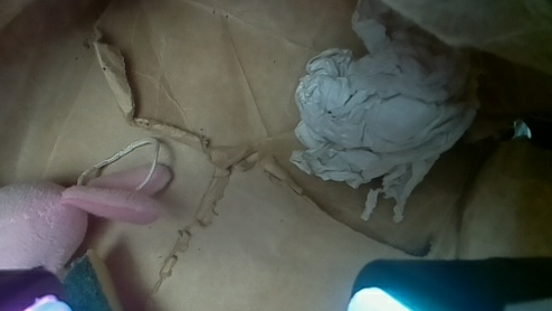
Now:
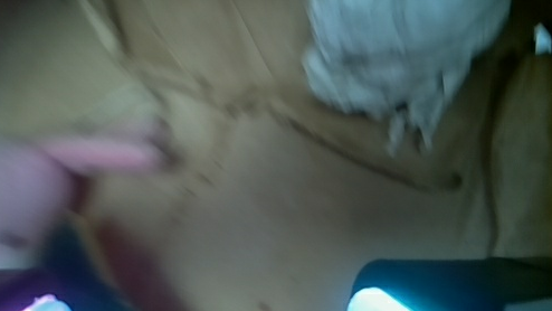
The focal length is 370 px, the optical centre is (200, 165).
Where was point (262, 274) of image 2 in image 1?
[244, 310]
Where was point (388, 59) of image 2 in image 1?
[362, 152]
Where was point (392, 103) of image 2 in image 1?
[366, 177]
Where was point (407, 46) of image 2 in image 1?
[377, 147]
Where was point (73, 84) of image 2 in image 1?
[93, 130]
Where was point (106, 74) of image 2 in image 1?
[122, 123]
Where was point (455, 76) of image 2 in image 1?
[424, 167]
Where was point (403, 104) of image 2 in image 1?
[378, 178]
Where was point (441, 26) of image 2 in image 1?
[407, 137]
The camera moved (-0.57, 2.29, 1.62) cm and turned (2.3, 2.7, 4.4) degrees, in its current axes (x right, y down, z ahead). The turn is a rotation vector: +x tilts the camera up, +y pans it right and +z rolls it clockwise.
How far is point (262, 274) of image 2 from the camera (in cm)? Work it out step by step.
In image 1: (244, 310)
Lens distortion: small
With the camera's turn undone = (244, 310) rotated by (-2.3, -2.7, -4.4) degrees = (239, 323)
Parallax in y = 323 - 274 = 49 px
Pixels from centre = 323 - 165 = 158 px
Depth = (focal length * move down - pixels from centre * move ahead) / parallax = (370 * 2.29 - 158 * 1.62) / 49 = (847.3 - 255.96) / 49 = 591.34 / 49 = 12.1 cm
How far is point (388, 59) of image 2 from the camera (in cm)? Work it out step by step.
In image 1: (362, 152)
Lens distortion: small
With the camera's turn undone = (362, 152) rotated by (-2.3, -2.7, -4.4) degrees = (341, 155)
Parallax in y = 155 - 59 = 96 px
Pixels from centre = 155 - 165 = -10 px
Depth = (focal length * move down - pixels from centre * move ahead) / parallax = (370 * 2.29 - (-10) * 1.62) / 96 = (847.3 - (-16.2)) / 96 = 863.5 / 96 = 9.0 cm
